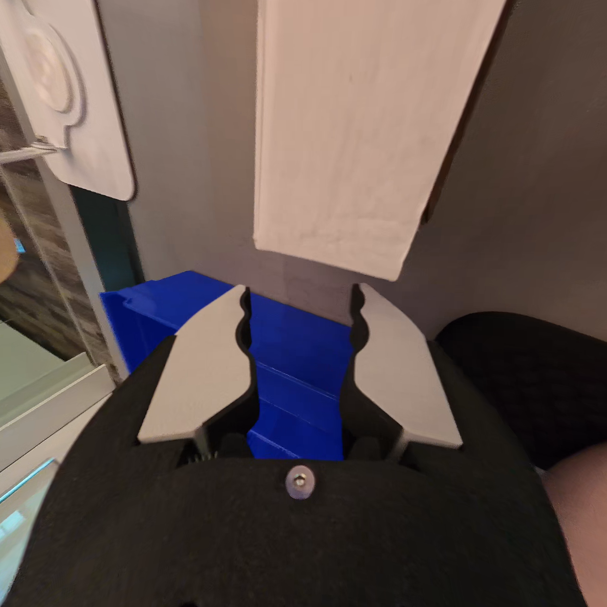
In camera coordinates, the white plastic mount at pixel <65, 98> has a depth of 26.8 cm.
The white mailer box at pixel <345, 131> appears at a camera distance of 6.6 cm.
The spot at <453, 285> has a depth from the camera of 20.4 cm.
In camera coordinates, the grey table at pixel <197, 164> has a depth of 25.2 cm.
